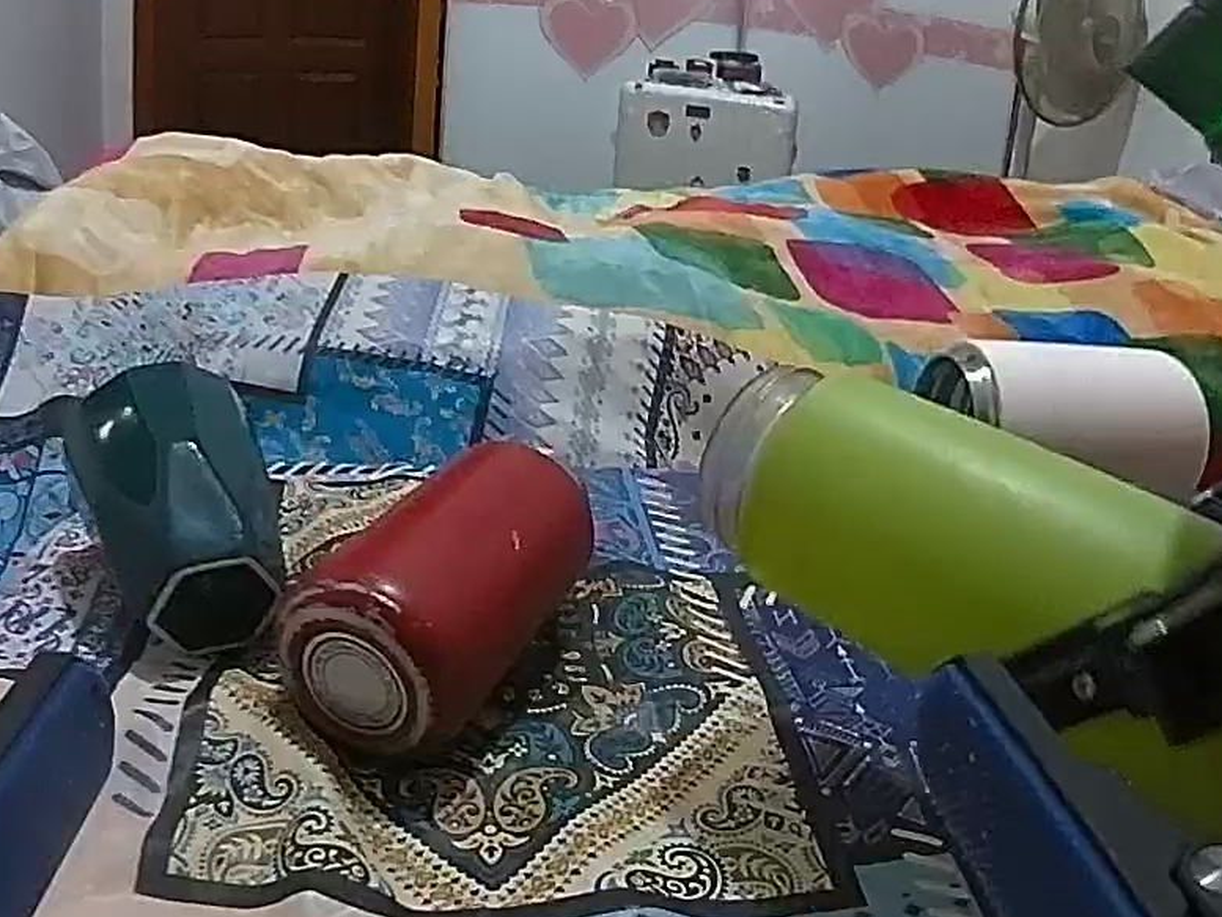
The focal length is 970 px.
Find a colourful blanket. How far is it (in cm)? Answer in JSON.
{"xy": [815, 269], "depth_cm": 87.3}
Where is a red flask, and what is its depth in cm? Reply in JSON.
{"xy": [397, 637], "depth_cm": 23.2}
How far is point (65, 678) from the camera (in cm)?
9.7
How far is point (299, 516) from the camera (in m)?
0.383
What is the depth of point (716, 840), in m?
0.228
